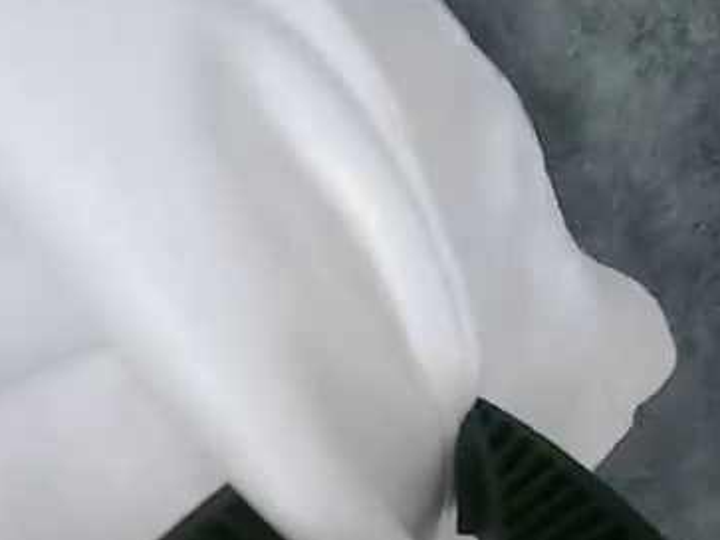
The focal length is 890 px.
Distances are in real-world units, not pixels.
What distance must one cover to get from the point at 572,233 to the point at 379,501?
0.324 feet

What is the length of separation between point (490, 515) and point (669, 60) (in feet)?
0.40

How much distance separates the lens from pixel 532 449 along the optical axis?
4.49 inches

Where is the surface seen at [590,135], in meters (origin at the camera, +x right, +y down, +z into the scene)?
(0.049, -0.029, 0.186)

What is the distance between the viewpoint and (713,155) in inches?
7.57

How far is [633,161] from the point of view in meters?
0.19

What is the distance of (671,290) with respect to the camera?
0.657ft

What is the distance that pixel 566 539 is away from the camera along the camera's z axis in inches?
3.83

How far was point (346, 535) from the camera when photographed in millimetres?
105

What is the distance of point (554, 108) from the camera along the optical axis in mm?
184

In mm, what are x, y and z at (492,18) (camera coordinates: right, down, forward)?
(26, -50, 177)

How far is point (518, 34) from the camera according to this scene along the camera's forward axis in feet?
0.58

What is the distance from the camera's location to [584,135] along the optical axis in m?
0.19

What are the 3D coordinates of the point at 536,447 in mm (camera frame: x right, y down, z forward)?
(23, 23, 114)
